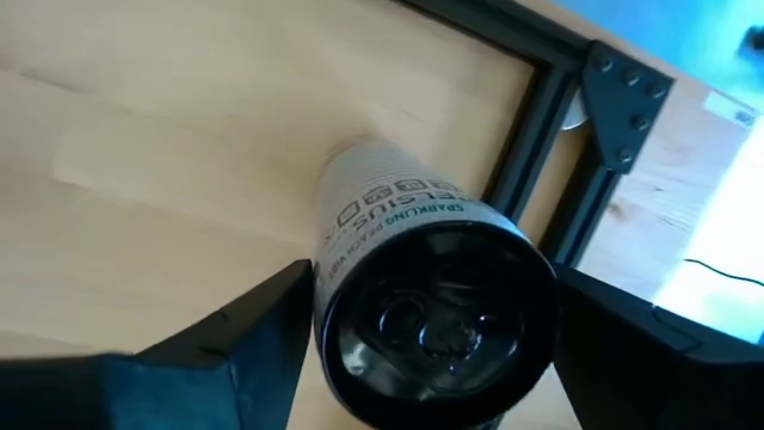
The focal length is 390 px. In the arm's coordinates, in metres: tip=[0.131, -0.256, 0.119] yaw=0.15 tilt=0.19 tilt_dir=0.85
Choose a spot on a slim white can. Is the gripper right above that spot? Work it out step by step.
Slim white can: at (412, 221)
Where the gripper would land: (419, 281)
Offset right in the picture ≈ -0.008 m
Offset up in the picture ≈ 0.023 m
Picture right, in the arm's axes = (cos(yaw), sin(yaw)) = (cos(0.15), sin(0.15)) = (0.989, 0.149)
Picture up, in the arm's axes = (-sin(yaw), cos(yaw)) = (-0.149, 0.989)
Move = offset right * picture right + offset up * picture up = -0.008 * (0.989, 0.149) + 0.023 * (-0.149, 0.989) = (-0.011, 0.022) m
New position = tip + move = (0.131, -0.256) + (-0.011, 0.022) = (0.120, -0.234) m
Length of the move = sqrt((-0.011)^2 + 0.022^2) = 0.025 m
Lined up (within 0.02 m)? 0.025 >= 0.02, so no
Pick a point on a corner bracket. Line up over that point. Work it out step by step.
Corner bracket: at (621, 88)
Where the gripper would land: (419, 281)
Offset right in the picture ≈ 0.140 m
Offset up in the picture ≈ 0.063 m
Picture right, in the arm's axes = (cos(yaw), sin(yaw)) = (cos(0.15), sin(0.15)) = (0.989, 0.149)
Picture up, in the arm's axes = (-sin(yaw), cos(yaw)) = (-0.149, 0.989)
Move = offset right * picture right + offset up * picture up = 0.140 * (0.989, 0.149) + 0.063 * (-0.149, 0.989) = (0.129, 0.083) m
New position = tip + move = (0.131, -0.256) + (0.129, 0.083) = (0.260, -0.173) m
Length of the move = sqrt(0.129^2 + 0.083^2) = 0.153 m
Lined up to begin with (within 0.02 m)? 0.153 >= 0.02, so no
